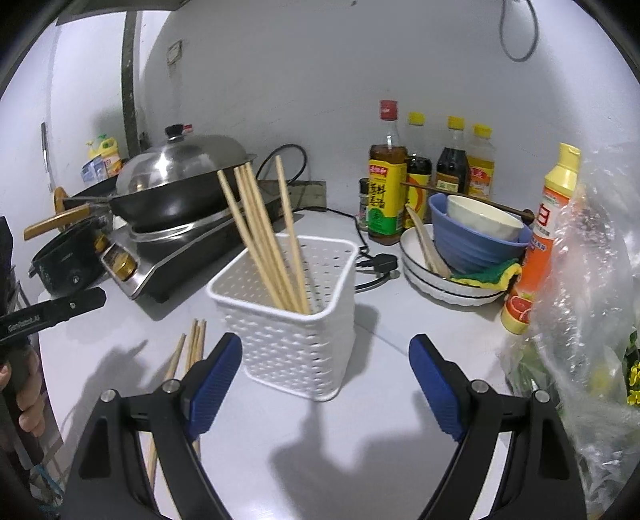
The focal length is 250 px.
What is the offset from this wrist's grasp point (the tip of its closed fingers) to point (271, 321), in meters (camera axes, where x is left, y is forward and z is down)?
(0.036, 0.027, -0.002)

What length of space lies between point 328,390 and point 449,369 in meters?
0.15

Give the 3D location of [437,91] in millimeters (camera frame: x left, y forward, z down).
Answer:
(-223, 351, -348)

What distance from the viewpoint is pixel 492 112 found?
31.7 cm

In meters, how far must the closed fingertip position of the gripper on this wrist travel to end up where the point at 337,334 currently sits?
0.05

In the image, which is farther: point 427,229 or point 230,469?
point 427,229

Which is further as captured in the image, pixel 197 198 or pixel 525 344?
pixel 197 198

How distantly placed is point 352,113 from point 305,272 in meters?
0.41

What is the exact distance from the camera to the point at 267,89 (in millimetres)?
497

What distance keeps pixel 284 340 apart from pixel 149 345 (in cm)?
23.6

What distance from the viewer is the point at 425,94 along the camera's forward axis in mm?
366

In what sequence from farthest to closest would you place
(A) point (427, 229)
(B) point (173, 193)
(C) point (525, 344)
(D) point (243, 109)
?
(D) point (243, 109) > (A) point (427, 229) > (B) point (173, 193) > (C) point (525, 344)

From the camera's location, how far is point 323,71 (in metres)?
0.42

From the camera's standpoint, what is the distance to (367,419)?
0.19m

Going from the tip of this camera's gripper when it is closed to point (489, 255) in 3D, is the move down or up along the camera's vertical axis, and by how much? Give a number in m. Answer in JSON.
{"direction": "up", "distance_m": 0.051}

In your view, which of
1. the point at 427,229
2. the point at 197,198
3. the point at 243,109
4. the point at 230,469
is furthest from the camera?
the point at 243,109

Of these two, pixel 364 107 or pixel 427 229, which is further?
pixel 364 107

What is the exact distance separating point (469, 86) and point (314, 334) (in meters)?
0.51

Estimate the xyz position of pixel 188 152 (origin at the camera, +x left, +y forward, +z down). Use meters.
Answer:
(0.230, 0.336, -0.196)

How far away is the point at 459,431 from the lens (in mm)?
56

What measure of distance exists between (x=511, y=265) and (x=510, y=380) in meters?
0.13

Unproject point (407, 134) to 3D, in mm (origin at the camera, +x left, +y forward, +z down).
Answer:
(-154, 388, -248)

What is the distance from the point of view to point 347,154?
1.692 feet

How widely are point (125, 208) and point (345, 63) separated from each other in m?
0.52

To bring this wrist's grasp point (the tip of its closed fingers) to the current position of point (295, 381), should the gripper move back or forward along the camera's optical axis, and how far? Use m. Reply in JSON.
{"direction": "forward", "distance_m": 0.066}

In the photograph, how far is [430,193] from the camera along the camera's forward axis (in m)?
0.42

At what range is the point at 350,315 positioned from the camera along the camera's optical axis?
0.694 feet
